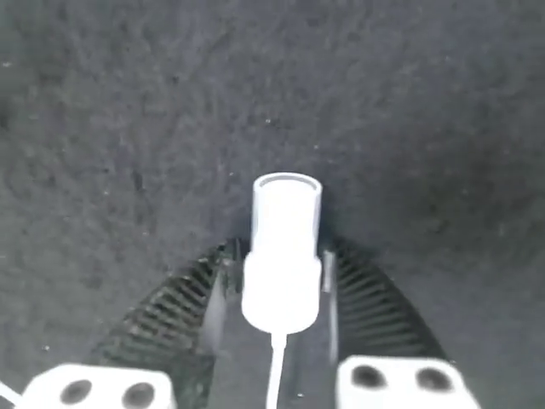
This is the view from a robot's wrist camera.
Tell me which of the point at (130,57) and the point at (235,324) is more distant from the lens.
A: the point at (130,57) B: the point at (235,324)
B
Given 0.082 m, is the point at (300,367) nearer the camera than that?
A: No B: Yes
A
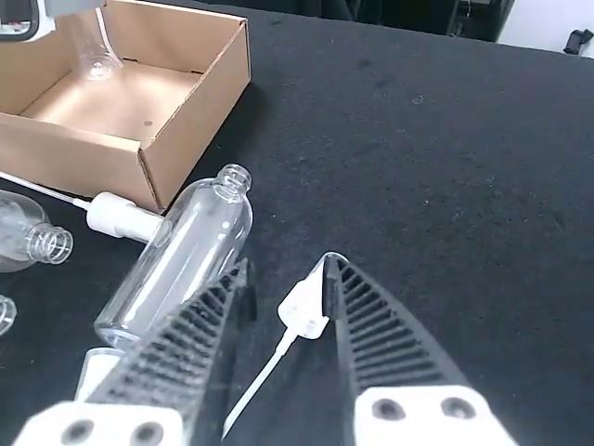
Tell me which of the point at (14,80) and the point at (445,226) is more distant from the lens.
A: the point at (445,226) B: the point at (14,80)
B
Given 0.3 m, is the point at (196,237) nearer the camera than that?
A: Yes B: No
A
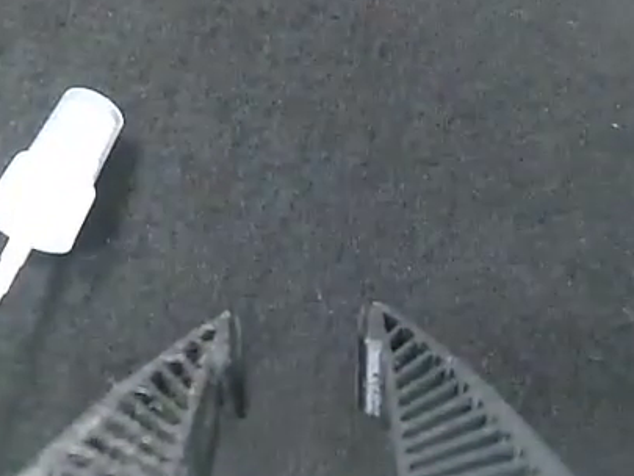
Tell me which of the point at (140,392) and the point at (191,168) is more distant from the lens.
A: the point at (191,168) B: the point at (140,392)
A
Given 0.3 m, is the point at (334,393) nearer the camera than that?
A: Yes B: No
A
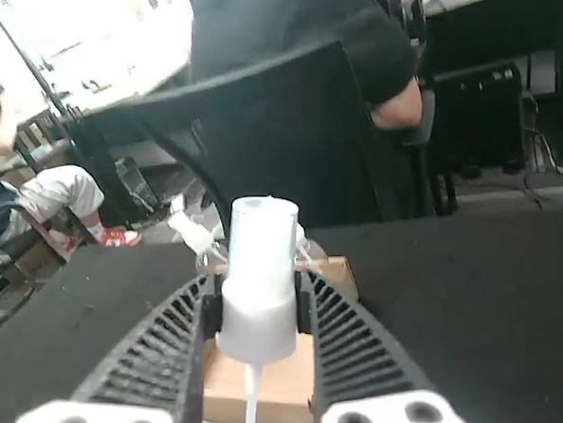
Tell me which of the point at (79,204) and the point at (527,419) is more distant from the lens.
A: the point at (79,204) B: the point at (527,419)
A
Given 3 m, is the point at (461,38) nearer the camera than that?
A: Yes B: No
A
